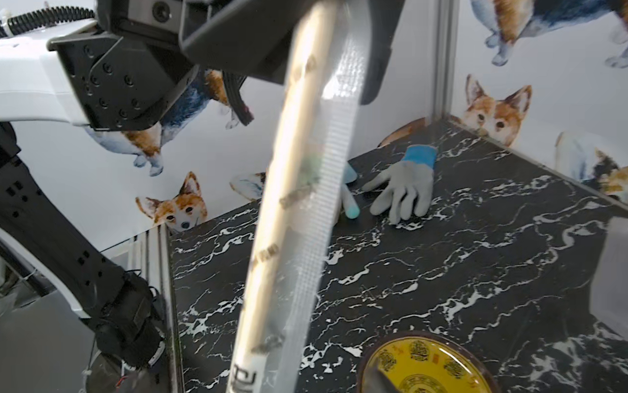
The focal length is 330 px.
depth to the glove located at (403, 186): 66.5cm
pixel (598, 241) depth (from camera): 54.7cm
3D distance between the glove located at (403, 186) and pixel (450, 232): 11.6cm
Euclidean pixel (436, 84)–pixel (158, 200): 69.8cm
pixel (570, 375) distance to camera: 42.2cm
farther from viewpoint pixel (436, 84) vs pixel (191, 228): pixel (436, 84)
